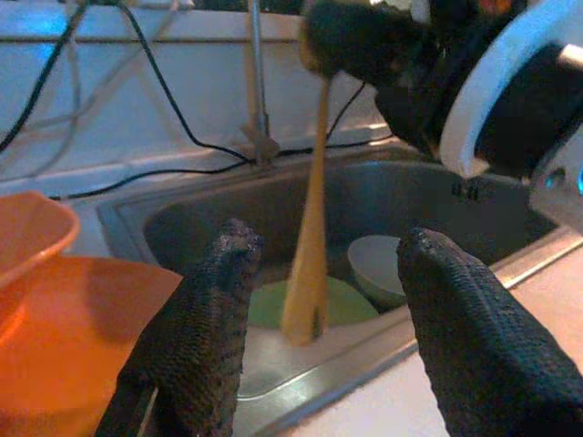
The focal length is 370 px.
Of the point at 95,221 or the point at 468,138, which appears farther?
the point at 95,221

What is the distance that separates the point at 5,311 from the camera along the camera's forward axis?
0.723ft

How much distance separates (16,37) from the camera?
423 mm

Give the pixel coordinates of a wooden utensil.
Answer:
(310, 274)

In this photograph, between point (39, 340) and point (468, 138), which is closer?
point (468, 138)

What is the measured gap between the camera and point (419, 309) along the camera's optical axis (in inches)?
3.44

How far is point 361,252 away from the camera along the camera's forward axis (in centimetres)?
59.7

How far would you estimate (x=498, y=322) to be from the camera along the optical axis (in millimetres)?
63

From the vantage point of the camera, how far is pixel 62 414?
17.4cm

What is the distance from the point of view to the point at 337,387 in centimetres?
19.0

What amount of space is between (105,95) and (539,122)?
530 mm

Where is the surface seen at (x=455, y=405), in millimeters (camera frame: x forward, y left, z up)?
(68, -30, -34)

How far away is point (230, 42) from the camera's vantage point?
0.565 metres

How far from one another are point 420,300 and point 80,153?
0.551 m

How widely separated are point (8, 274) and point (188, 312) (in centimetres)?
16.5

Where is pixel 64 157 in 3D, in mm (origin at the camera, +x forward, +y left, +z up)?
(503, 317, 90)

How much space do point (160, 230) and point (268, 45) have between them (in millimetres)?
356

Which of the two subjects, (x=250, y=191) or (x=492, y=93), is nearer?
(x=492, y=93)
